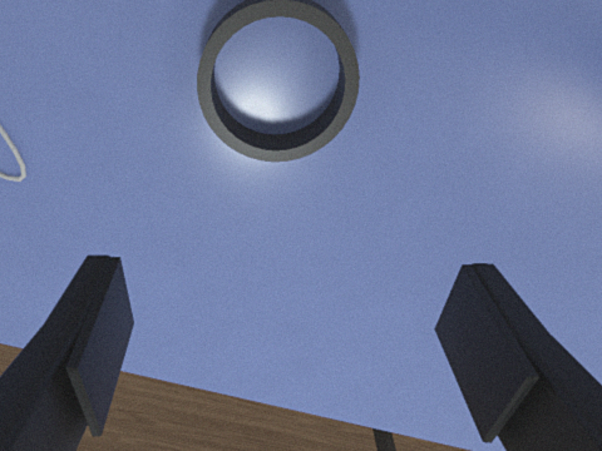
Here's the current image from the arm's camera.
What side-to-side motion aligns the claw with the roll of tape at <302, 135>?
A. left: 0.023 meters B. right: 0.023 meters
B.
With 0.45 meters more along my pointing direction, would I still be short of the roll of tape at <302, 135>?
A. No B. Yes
A.
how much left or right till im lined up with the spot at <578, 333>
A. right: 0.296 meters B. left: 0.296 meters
A.
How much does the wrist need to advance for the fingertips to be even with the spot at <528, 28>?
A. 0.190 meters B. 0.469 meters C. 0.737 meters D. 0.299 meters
A.
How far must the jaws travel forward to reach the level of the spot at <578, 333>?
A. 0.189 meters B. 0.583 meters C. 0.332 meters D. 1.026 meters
A.
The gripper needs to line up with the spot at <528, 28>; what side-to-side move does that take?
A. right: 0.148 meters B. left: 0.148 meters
A.
